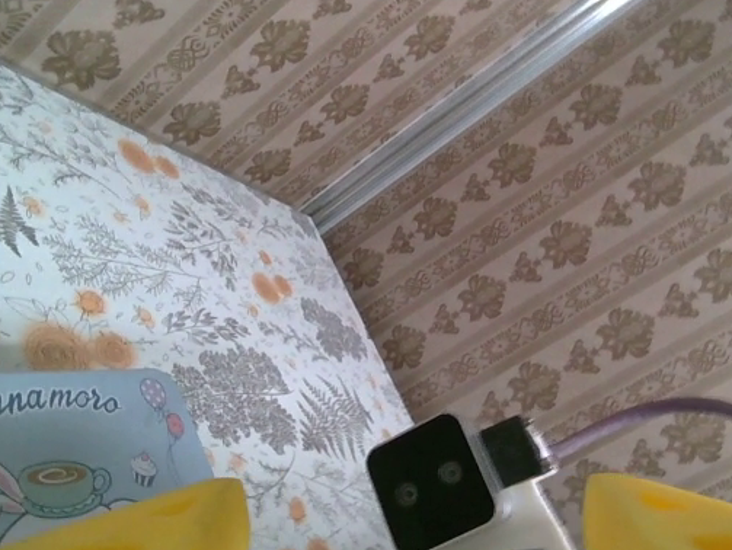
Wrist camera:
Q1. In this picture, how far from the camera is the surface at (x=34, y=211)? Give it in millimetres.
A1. 412 mm.

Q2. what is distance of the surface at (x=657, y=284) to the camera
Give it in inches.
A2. 26.9 in.

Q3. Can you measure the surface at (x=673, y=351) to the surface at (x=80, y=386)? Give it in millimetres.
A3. 642 mm.

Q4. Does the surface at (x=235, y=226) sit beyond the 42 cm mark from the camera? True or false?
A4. True.

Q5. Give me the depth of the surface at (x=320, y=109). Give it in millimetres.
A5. 741 mm.

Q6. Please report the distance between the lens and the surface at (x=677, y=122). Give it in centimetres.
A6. 70.6 cm.

